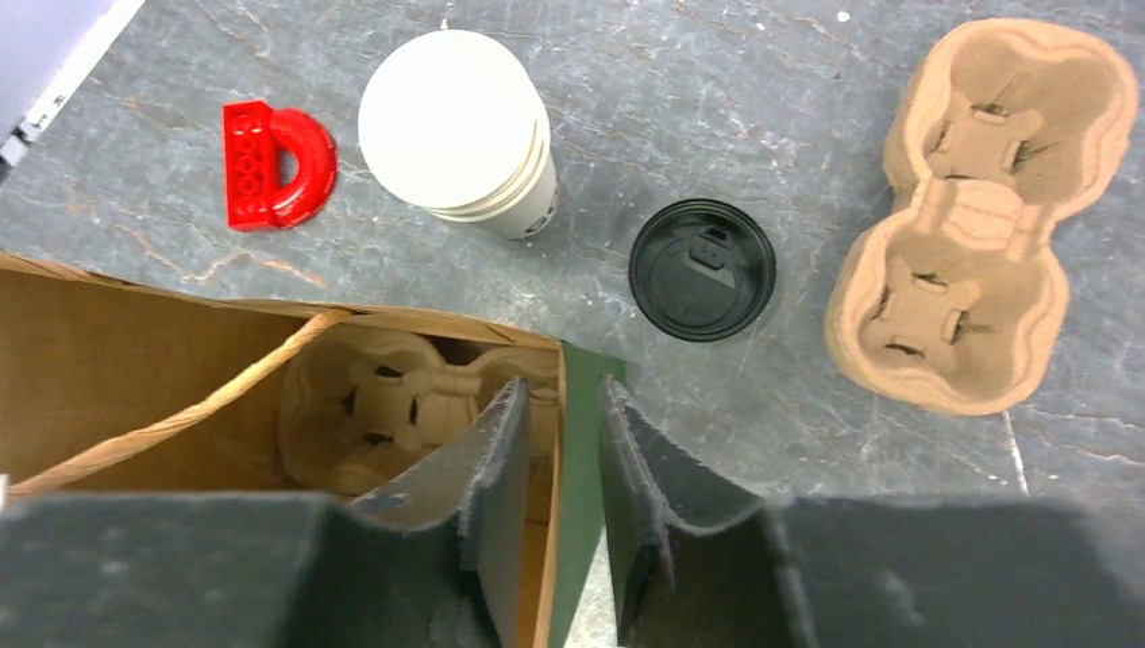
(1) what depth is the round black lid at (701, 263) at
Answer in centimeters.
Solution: That's 38.3 cm.
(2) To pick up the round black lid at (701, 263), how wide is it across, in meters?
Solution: Maybe 0.093 m.
